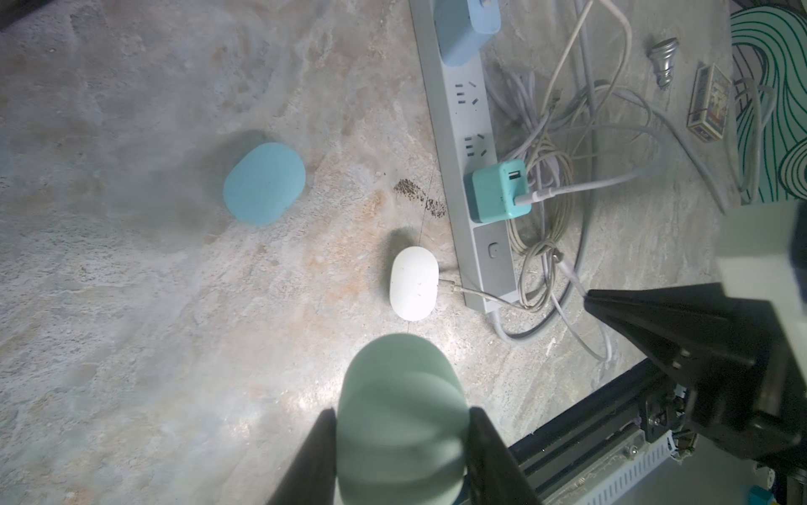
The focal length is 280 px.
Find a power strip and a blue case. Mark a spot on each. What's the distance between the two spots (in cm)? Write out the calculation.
Power strip: at (462, 109), depth ≈ 24.8 cm
Blue case: at (264, 184), depth ≈ 19.8 cm
Gap in the image plane ≈ 16.7 cm
Depth gap = 24.8 − 19.8 = 5.0 cm
Straight-line distance = √(gap in the image plane² + depth gap²) = √(16.7² + 5.0²) = 17.4 cm
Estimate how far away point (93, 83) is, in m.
0.183
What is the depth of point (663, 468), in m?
0.421
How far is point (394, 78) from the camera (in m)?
0.255
